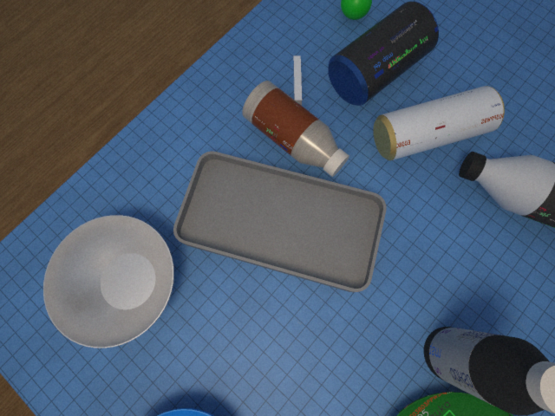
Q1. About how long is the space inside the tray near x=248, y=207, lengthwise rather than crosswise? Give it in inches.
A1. About 8.4 in

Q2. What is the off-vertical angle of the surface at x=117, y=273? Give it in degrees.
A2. About 90 deg

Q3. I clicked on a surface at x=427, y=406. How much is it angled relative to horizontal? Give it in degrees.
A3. About 21 deg

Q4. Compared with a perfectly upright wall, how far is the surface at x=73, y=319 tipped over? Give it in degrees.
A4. About 33 deg

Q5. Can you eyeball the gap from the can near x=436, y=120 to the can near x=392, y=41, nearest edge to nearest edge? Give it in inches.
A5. About 0.9 in

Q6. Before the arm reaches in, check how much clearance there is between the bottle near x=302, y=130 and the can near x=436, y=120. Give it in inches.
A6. About 1.7 in

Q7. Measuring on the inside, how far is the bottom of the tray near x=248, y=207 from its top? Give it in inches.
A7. About 0.6 in

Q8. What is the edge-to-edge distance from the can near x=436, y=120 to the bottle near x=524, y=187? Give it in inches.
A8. About 0.8 in

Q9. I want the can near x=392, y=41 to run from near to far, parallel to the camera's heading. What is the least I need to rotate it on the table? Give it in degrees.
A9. About 54 deg

